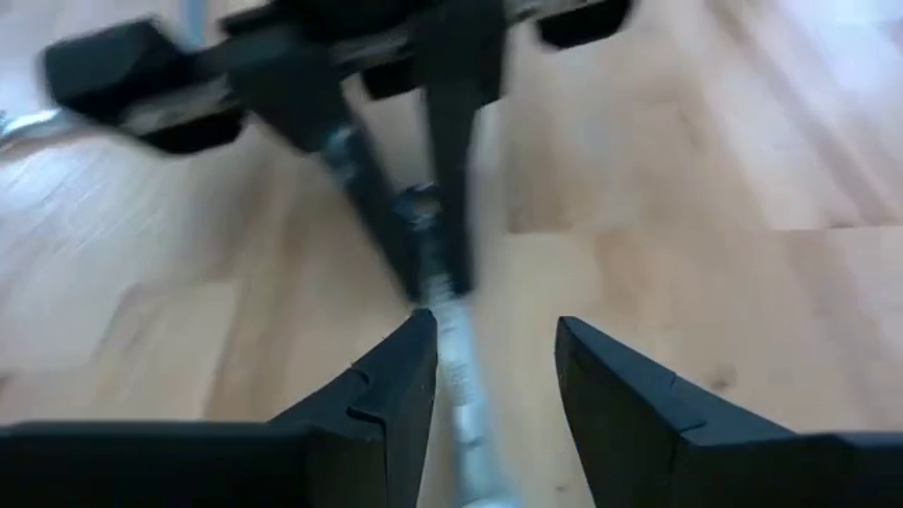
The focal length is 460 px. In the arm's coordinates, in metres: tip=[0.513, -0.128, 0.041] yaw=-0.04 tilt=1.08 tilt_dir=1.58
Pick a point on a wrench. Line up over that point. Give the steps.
Wrench: at (455, 339)
Spot straight below the gripper: (500, 390)
Error right in the picture ≈ -0.013 m
Error up in the picture ≈ 0.017 m
Picture right, in the arm's axes = (cos(yaw), sin(yaw)) = (cos(-0.04), sin(-0.04)) = (0.999, -0.040)
Picture up, in the arm's axes = (-sin(yaw), cos(yaw)) = (0.040, 0.999)
Move = error right × picture right + error up × picture up = -0.013 × (0.999, -0.040) + 0.017 × (0.040, 0.999) = (-0.012, 0.018) m
Target = tip + move = (0.513, -0.128) + (-0.012, 0.018) = (0.501, -0.110) m
Length of the move = √((-0.012)² + 0.018²) = 0.022 m
Lined up before the move (within 0.02 m)? 0.022 ≥ 0.02, so no
